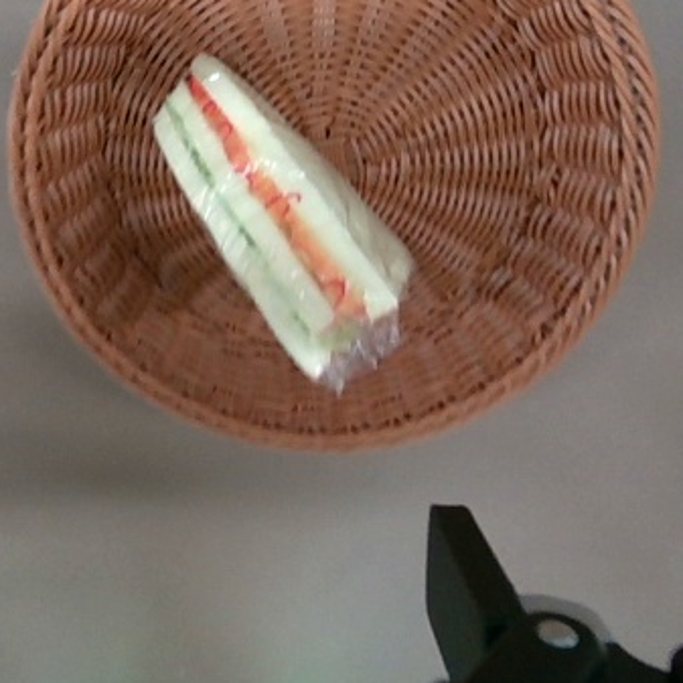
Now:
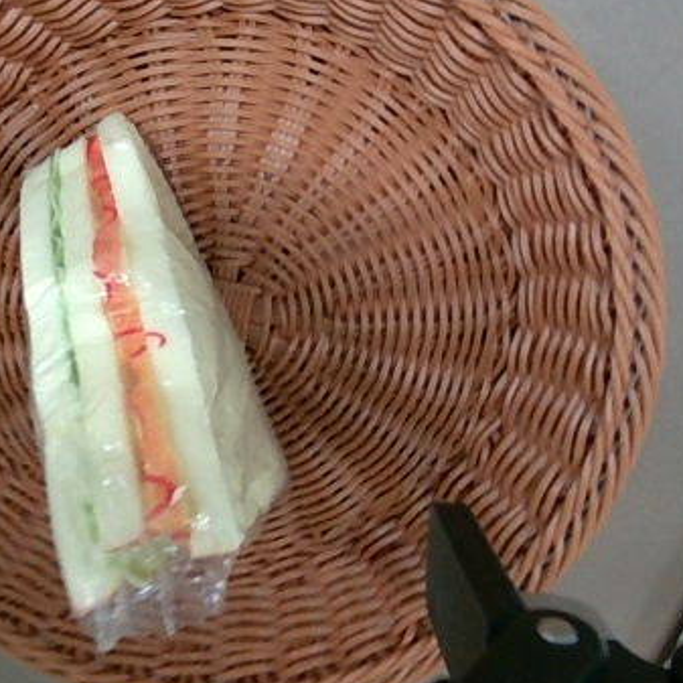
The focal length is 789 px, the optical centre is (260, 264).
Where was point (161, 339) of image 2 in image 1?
[297, 196]
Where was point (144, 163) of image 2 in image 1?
[235, 82]
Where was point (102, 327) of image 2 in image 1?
[255, 204]
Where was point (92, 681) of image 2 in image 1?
[331, 445]
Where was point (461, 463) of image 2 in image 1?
[537, 205]
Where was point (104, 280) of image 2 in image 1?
[243, 173]
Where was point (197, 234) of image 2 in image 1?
[287, 115]
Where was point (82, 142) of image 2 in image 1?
[183, 84]
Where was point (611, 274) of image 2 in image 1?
[595, 29]
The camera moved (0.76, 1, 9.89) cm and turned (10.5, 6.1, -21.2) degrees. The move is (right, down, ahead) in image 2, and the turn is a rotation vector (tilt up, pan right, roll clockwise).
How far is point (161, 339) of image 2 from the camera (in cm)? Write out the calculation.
Same point in image 1: (297, 196)
Lens distortion: small
Without the rotation = (297, 196) rotated by (-10.5, -6.1, 21.2) degrees = (210, 340)
Parallax in x = 210 - 161 = 49 px
Pixels from centre = 210 - 260 = -50 px
Depth = (focal length × move right - pixels from centre × move ahead) / parallax = (789 × 0.76 - (-50) × 9.89) / 49 = (599.64 - (-494.5)) / 49 = 1094.14 / 49 = 22.3 cm
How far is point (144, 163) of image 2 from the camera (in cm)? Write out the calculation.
Same point in image 1: (235, 82)
Lens distortion: small
Without the rotation = (235, 82) rotated by (-10.5, -6.1, 21.2) degrees = (194, 214)
Parallax in y = 214 - 163 = 51 px
Pixels from centre = 214 - 264 = -50 px
Depth = (focal length × move down - pixels from centre × move ahead) / parallax = (789 × 1 - (-50) × 9.89) / 51 = (789 - (-494.5)) / 51 = 1283.5 / 51 = 25.2 cm
